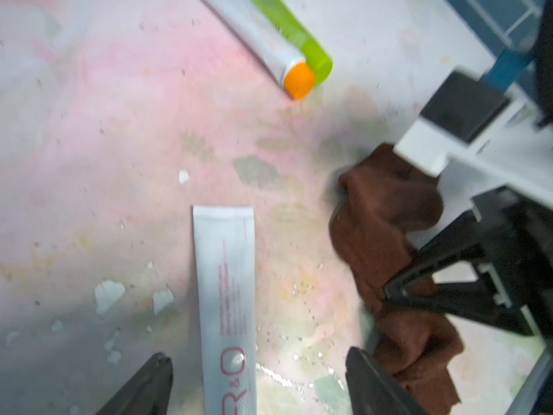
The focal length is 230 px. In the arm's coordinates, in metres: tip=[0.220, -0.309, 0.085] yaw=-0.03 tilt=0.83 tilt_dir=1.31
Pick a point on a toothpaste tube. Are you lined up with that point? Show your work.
Toothpaste tube: at (224, 305)
Going straight down, the gripper lands at: (234, 329)
Gap right in the image ≈ -0.007 m
Gap up in the image ≈ 0.016 m
Image right, in the arm's axes = (cos(yaw), sin(yaw)) = (cos(-0.03), sin(-0.03)) = (1.000, -0.030)
Image up, in the arm's axes = (-sin(yaw), cos(yaw)) = (0.030, 1.000)
Move = gap right · image right + gap up · image up = -0.007 · (1.000, -0.030) + 0.016 · (0.030, 1.000) = (-0.007, 0.016) m
New position = tip + move = (0.220, -0.309) + (-0.007, 0.016) = (0.213, -0.293) m
Length of the move = √((-0.007)² + 0.016²) = 0.017 m
Lined up (within 0.02 m)? 0.017 < 0.02, so yes
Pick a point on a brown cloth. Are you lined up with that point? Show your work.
Brown cloth: at (383, 215)
Going straight down, the gripper lands at: (234, 329)
Gap right in the image ≈ 0.119 m
Gap up in the image ≈ 0.082 m
Image right, in the arm's axes = (cos(yaw), sin(yaw)) = (cos(-0.03), sin(-0.03)) = (1.000, -0.030)
Image up, in the arm's axes = (-sin(yaw), cos(yaw)) = (0.030, 1.000)
Move = gap right · image right + gap up · image up = 0.119 · (1.000, -0.030) + 0.082 · (0.030, 1.000) = (0.121, 0.078) m
New position = tip + move = (0.220, -0.309) + (0.121, 0.078) = (0.341, -0.231) m
Length of the move = √(0.121² + 0.078²) = 0.144 m
Lined up (within 0.02 m)? 0.144 ≥ 0.02, so no
